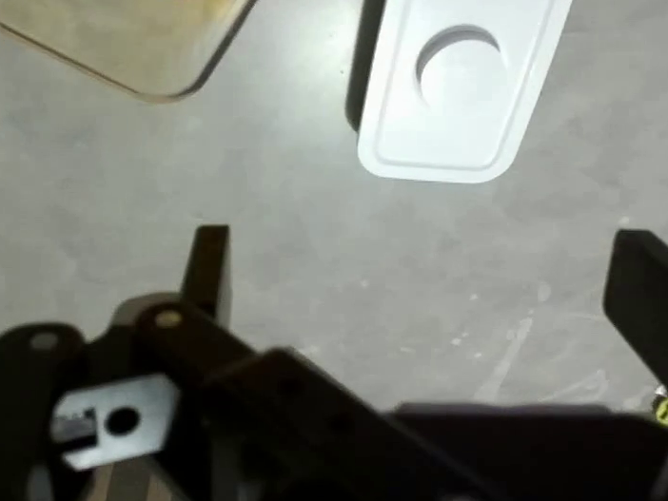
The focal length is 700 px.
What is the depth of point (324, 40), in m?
0.442
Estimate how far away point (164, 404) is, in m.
0.114
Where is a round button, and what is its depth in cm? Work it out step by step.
Position in the image: (461, 66)
Endpoints: (418, 69), (502, 69)
Size in the image = 502 - 418 = 84 px
True size: about 5.0 cm
Distance = focal length * true size / size in the image = 700 * 5.0 / 84 = 41.7 cm
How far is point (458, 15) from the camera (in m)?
0.408
